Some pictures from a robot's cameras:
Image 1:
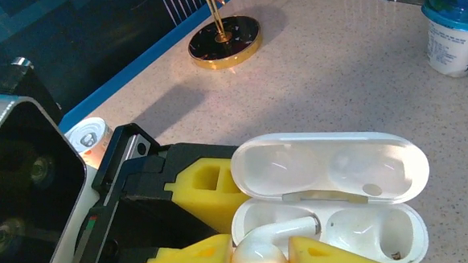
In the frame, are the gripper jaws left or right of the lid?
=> left
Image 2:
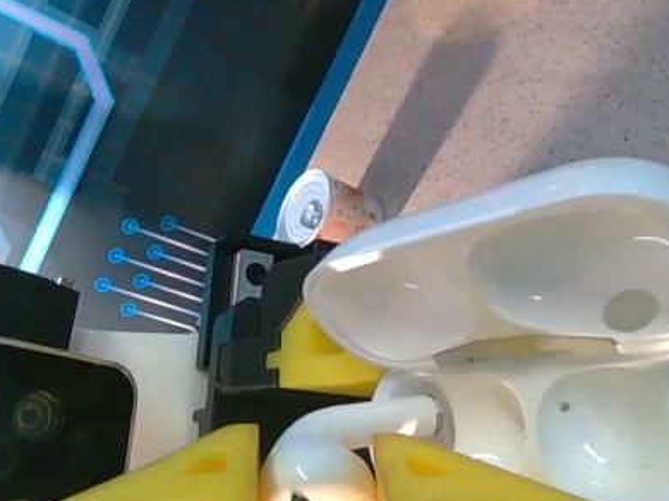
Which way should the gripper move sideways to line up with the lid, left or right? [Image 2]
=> right
